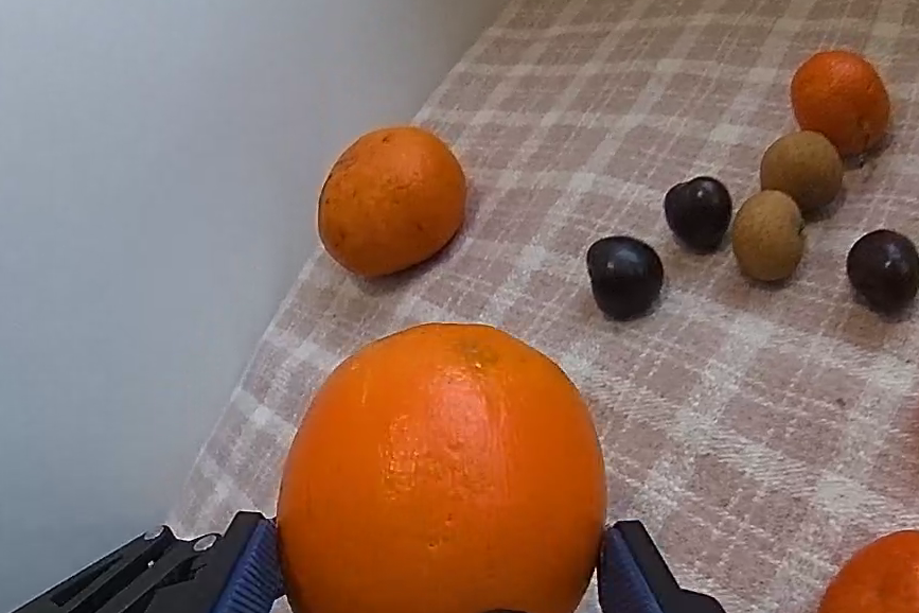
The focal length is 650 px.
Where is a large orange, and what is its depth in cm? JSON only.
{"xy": [441, 480], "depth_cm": 10.3}
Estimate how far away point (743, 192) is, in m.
0.21
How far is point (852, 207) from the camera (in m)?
0.18
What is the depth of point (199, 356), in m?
0.35
